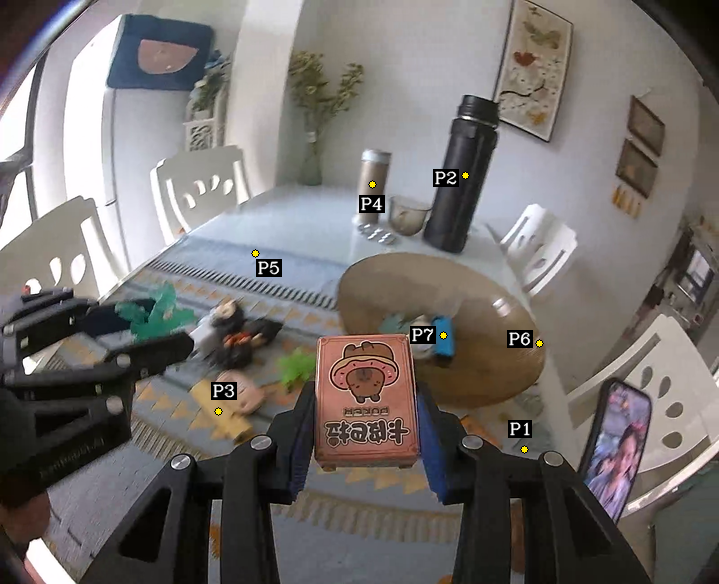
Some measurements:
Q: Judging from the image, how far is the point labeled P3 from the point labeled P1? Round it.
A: 0.33 metres
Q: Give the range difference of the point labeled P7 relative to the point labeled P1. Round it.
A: 0.11 metres
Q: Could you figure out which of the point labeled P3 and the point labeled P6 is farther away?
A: the point labeled P6
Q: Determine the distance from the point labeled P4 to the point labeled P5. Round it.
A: 0.32 metres
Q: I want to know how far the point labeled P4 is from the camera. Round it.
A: 0.60 metres
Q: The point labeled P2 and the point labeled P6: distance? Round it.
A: 0.39 metres
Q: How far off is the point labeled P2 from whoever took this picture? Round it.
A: 0.50 metres
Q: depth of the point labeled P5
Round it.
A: 0.48 metres
